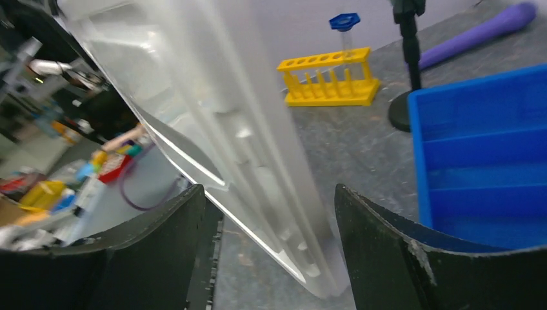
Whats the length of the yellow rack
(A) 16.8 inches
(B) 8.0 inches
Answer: B
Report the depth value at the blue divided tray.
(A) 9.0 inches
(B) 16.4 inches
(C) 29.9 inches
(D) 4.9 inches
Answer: B
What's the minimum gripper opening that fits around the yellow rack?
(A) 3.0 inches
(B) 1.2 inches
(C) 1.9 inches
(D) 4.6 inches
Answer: D
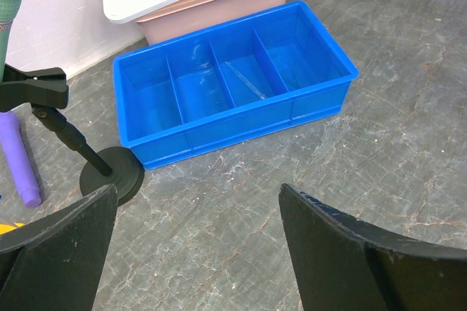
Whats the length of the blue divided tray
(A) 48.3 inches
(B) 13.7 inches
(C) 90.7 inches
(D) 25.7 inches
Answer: B
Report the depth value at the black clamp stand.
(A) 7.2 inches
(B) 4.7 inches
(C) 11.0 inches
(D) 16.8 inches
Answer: C
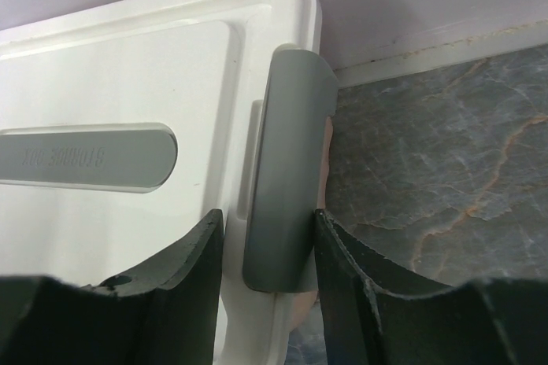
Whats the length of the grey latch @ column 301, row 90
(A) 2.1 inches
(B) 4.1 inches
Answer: B
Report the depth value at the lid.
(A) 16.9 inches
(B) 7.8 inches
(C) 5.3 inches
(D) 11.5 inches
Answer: B
